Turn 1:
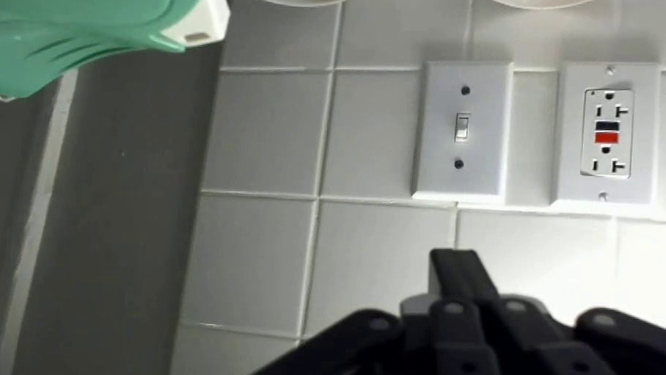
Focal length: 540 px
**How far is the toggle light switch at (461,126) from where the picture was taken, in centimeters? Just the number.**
41.2

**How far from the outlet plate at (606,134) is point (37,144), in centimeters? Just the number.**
48.6

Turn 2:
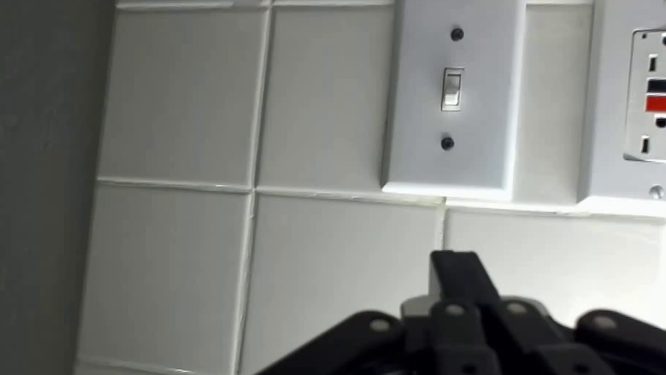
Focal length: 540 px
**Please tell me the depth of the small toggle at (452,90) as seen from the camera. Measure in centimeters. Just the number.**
28.8

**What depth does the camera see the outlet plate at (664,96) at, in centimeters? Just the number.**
25.9

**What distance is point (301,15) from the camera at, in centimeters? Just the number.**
32.3

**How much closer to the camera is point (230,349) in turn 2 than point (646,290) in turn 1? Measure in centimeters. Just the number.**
4.7

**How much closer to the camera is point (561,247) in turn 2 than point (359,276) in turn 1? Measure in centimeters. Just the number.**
14.1

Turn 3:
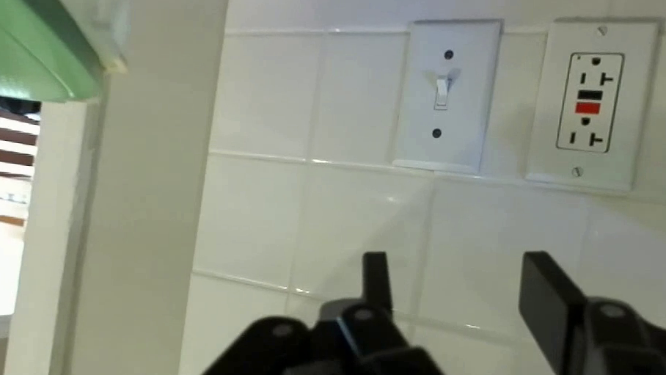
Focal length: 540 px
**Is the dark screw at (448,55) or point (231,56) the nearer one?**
dark screw at (448,55)

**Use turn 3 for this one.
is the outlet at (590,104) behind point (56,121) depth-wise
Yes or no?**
no

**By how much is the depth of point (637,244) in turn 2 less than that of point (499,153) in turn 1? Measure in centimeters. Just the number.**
14.1

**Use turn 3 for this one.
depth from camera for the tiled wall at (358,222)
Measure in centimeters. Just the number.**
43.3

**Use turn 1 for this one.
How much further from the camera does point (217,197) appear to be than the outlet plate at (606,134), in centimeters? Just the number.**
7.9

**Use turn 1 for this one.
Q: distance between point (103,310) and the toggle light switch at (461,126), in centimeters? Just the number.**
33.8

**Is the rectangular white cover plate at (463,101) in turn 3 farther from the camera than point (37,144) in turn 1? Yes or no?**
no

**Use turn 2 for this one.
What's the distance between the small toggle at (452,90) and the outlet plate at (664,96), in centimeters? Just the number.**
10.3

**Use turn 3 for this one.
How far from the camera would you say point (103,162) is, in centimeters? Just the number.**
57.5

